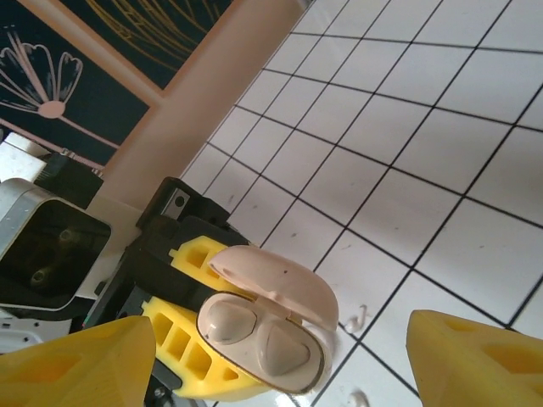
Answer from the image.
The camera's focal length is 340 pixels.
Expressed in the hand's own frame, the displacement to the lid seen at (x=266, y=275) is 0 in left, 0 in up and 1 in forward.
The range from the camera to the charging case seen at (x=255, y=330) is 5 in.
